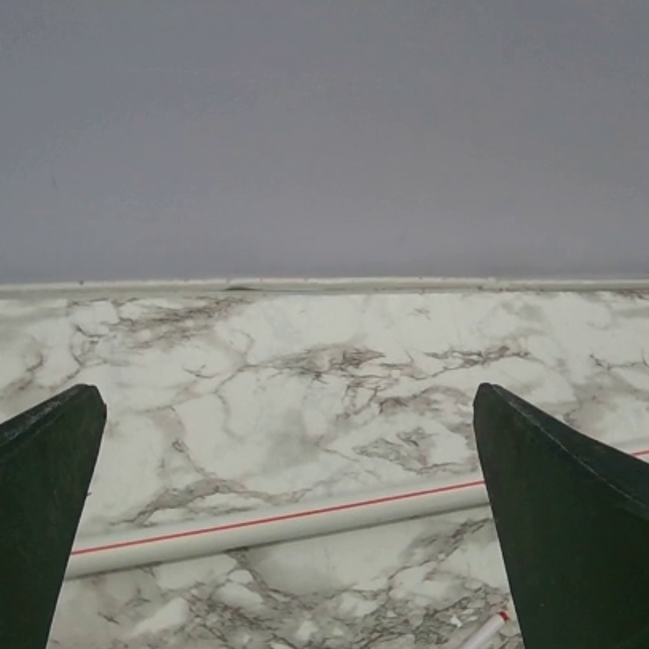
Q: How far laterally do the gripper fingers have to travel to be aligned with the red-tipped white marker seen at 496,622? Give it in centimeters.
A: My estimate is 14.0 centimeters to the right.
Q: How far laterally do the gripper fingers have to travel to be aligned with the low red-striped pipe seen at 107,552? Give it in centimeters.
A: My estimate is 14.7 centimeters to the left.
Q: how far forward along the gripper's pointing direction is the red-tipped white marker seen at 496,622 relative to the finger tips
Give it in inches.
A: 1.6 inches ahead.
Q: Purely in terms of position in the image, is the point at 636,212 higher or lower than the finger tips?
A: The point at 636,212 is higher in the image.
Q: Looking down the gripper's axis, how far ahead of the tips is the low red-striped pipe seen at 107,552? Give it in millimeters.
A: About 82 millimeters, forward only.
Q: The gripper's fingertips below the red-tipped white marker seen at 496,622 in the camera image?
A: No.
